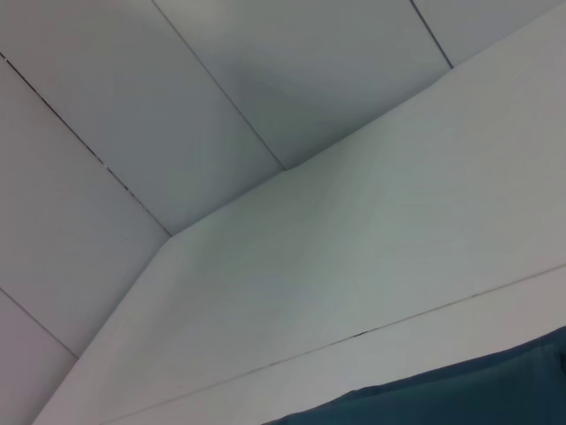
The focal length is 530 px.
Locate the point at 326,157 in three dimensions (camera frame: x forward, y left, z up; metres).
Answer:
(1.001, -0.072, 0.108)

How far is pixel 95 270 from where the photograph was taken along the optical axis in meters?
1.145

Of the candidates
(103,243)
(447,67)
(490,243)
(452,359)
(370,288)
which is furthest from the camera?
(103,243)

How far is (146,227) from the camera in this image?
1272mm

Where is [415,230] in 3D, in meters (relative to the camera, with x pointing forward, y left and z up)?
(0.586, -0.139, -0.017)

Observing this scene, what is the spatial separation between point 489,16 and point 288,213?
0.444m

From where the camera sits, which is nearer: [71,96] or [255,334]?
[255,334]

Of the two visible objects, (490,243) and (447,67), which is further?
(447,67)

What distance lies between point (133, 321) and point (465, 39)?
75.6cm

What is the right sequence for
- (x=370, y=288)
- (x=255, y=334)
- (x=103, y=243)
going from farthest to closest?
(x=103, y=243), (x=255, y=334), (x=370, y=288)

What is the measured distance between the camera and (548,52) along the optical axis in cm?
72.1

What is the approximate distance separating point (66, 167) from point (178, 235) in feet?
0.938

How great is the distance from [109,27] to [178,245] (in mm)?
470

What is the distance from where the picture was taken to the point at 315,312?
1.933 ft

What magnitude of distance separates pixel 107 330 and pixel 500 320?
0.841 metres

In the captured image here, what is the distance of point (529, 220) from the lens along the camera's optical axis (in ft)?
1.558

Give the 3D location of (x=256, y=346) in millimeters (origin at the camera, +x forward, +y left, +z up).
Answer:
(615, 36, -151)

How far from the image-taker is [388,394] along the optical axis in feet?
1.342

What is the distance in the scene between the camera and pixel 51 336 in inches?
40.65

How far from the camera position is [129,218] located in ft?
4.088

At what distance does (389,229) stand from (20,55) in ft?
2.956

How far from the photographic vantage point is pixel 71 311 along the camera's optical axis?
42.39 inches
